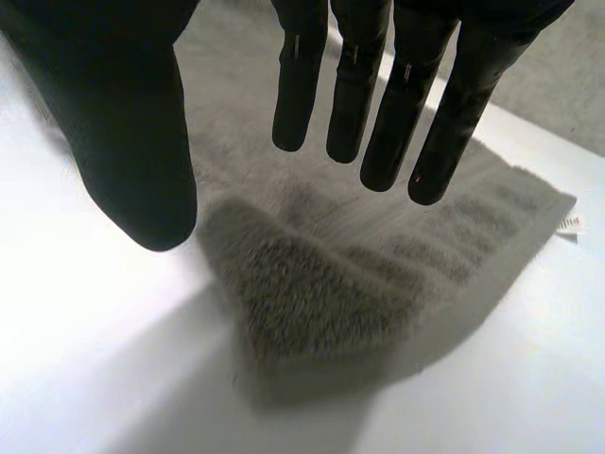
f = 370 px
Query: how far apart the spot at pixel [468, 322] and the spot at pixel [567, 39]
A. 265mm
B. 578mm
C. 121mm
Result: B
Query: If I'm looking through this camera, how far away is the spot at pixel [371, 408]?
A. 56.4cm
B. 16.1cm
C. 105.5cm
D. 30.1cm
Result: B
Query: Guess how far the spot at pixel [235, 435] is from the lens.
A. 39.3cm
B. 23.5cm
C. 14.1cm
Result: C
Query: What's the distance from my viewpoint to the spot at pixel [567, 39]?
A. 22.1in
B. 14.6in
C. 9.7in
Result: A
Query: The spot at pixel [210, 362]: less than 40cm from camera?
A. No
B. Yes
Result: B
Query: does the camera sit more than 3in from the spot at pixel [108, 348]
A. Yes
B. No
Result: A
